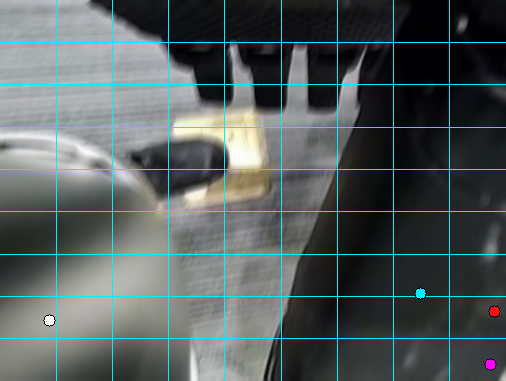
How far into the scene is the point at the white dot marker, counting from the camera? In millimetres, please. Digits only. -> 84
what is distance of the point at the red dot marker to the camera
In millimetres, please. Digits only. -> 60
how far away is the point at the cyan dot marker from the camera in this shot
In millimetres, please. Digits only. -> 61
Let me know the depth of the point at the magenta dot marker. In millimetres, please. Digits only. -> 65
